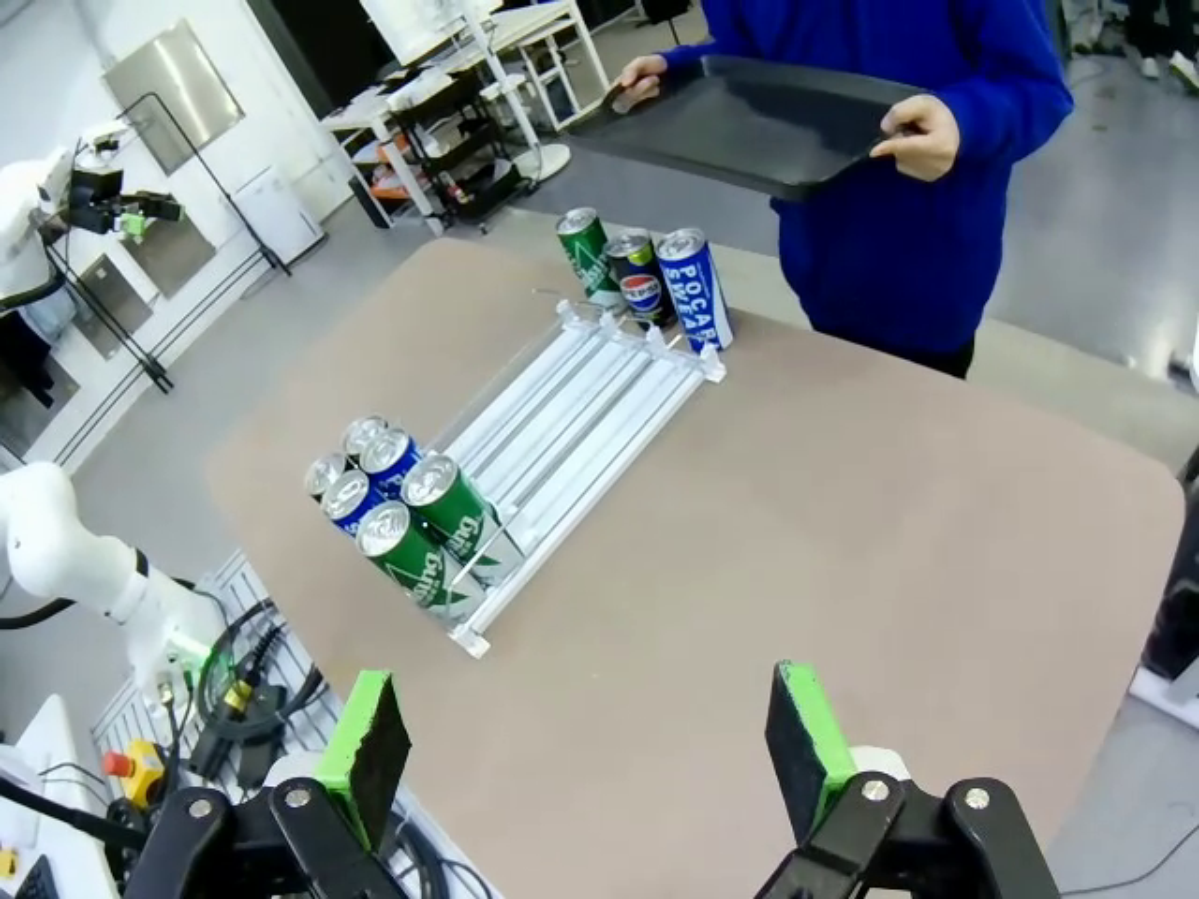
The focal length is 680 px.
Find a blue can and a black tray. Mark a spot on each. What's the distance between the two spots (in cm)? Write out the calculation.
Blue can: pixel (388, 457), depth: about 57.5 cm
Black tray: pixel (776, 130), depth: about 59.2 cm
Gap in the image plane: about 47.9 cm
Depth gap = 59.2 - 57.5 = 1.7 cm
Straight-line distance = sqrt(gap in the image plane^2 + depth gap^2) = sqrt(47.9^2 + 1.7^2) = 47.9 cm
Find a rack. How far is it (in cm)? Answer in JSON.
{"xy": [555, 429], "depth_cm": 72.1}
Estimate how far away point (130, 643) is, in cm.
82.4
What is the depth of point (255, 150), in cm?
360.3
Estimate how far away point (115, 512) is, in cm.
293.6
